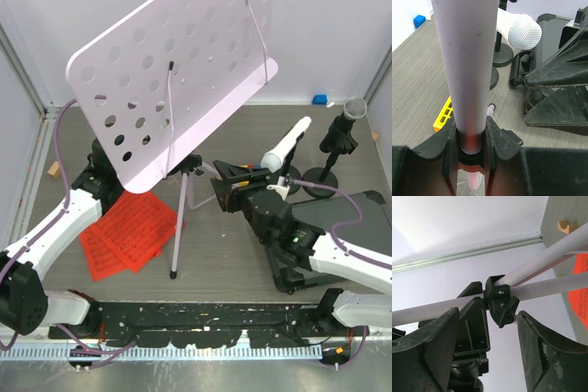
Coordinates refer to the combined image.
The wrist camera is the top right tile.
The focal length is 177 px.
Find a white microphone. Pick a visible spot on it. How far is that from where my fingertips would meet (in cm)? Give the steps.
Where the fingertips would meet: pixel (469, 120), depth ≈ 14.9 cm
White microphone: pixel (518, 29), depth ≈ 25.2 cm
Forward = object depth - fingertip depth = 25.2 - 14.9 = 10.3 cm
Right of the fingertips ≈ 6.8 cm
Down from the fingertips ≈ -11.7 cm
Distance = sqrt(forward^2 + right^2 + down^2) = sqrt(10.3^2 + 6.8^2 + (-11.7)^2) = 17.0 cm
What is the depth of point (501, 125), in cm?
45.0
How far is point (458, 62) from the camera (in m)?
0.063
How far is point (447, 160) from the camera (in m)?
0.085
